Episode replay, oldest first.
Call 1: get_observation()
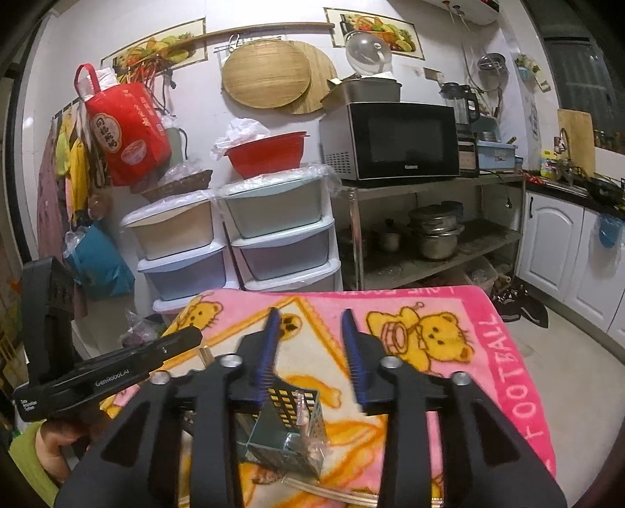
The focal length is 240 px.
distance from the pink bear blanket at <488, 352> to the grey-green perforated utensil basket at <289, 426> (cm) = 35.4
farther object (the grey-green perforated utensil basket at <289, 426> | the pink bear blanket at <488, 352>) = pink bear blanket
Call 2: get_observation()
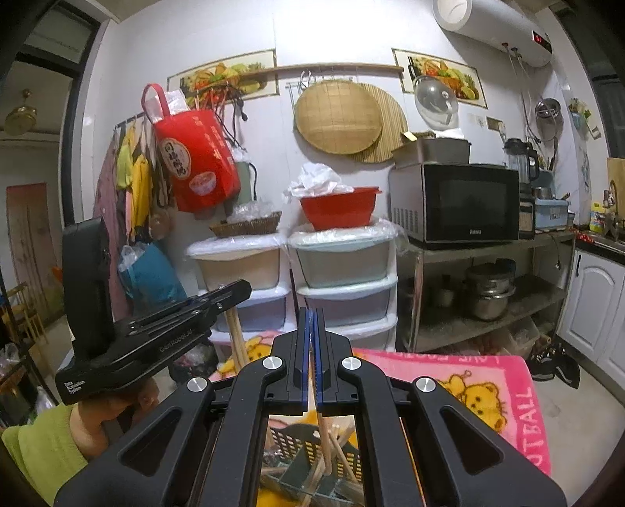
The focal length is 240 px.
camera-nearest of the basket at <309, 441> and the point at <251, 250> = basket at <309, 441>
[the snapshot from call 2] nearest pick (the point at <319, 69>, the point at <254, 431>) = point at <254, 431>
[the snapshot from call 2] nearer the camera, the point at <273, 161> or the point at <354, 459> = point at <354, 459>
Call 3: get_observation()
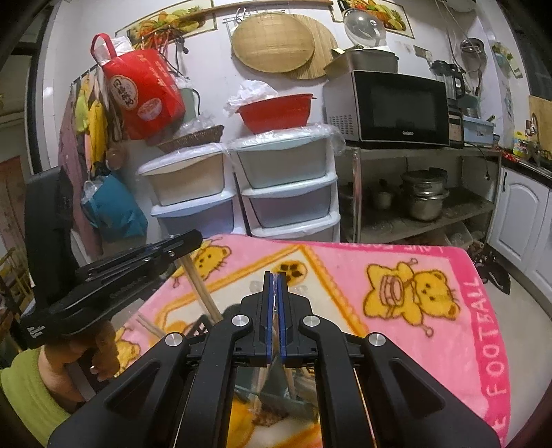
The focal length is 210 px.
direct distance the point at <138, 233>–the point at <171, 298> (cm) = 69.4
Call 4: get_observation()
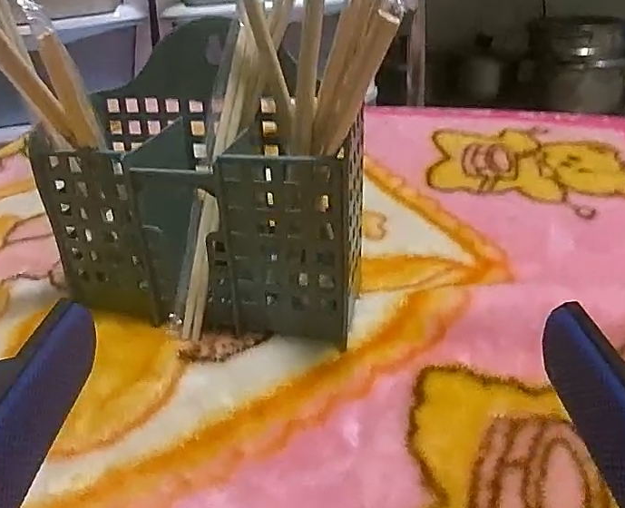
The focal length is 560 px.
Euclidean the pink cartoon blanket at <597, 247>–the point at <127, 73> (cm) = 74.2
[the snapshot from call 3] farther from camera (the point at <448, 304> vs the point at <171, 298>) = point at <171, 298>
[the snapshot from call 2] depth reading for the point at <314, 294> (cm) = 74.9
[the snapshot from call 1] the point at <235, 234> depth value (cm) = 75.2
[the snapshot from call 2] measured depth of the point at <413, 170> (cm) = 72.3
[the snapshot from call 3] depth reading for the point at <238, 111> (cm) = 67.4
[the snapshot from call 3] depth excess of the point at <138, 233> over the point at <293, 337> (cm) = 88.6
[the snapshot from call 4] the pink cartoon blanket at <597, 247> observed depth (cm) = 35.3
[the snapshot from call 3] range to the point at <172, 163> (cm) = 62.2
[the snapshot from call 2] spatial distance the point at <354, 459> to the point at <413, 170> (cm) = 80.5
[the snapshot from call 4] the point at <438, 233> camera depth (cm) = 39.0
